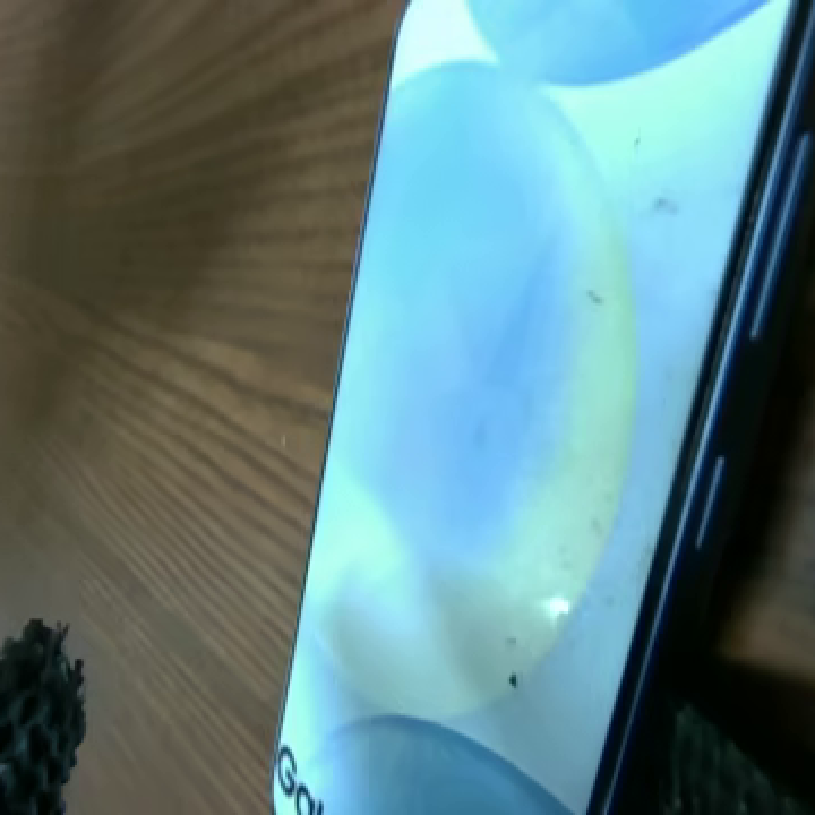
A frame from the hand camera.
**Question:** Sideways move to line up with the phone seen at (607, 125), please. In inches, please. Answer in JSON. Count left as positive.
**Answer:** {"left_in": -1.1}

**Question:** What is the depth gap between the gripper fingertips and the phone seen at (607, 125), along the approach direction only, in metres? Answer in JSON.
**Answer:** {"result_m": 0.021}

